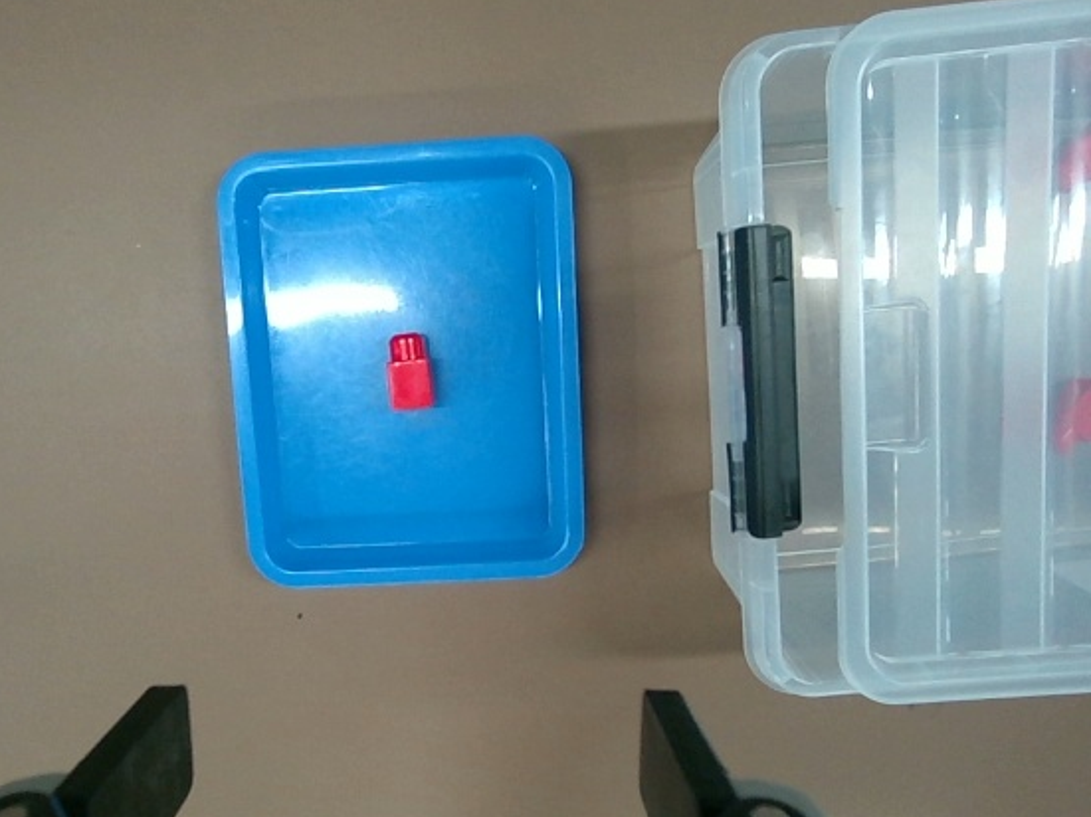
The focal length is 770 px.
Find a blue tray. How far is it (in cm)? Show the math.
Position in the image: (359, 248)
Opposite edges: (392, 147), (418, 581)
Size in the image = √((418 - 392)² + (581 - 147)²) = 435 px
Actual size ≈ 33.2 cm
Distance = focal length · actual size / size in the image = 770 · 33.2 / 435 = 58.8 cm
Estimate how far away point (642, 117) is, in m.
0.583
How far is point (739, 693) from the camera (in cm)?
64.3
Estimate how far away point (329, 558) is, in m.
0.625
